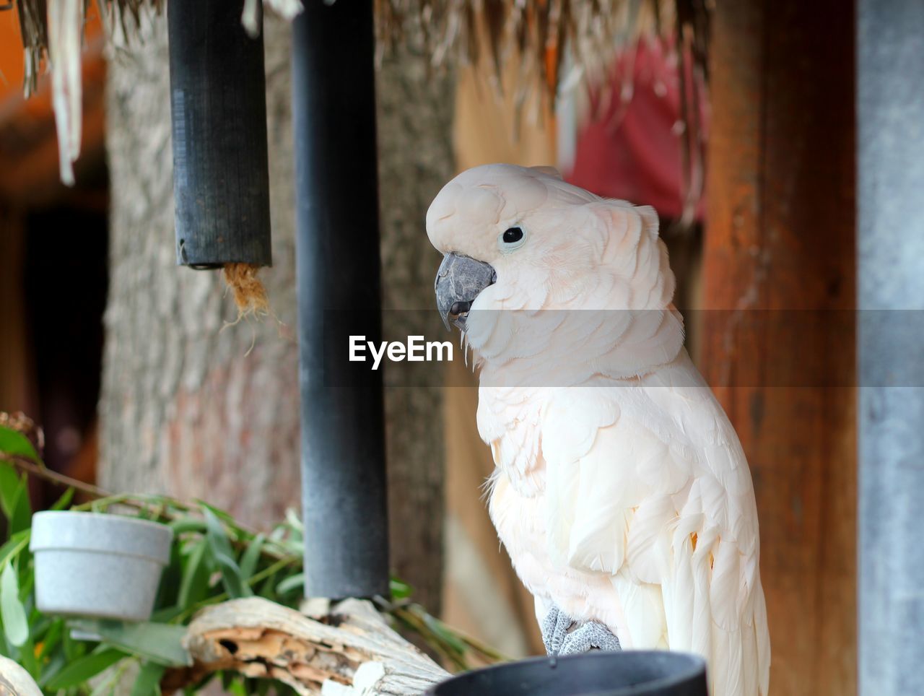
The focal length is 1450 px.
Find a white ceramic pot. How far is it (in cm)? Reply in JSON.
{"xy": [97, 563], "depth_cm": 100.6}
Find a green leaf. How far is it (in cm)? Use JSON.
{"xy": [141, 639], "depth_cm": 104.0}
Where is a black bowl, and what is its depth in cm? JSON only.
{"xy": [587, 675], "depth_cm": 74.1}
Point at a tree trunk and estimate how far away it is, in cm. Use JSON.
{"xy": [247, 368], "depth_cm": 138.4}
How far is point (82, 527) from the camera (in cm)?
100.4
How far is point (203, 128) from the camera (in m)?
0.94
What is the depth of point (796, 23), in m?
1.26
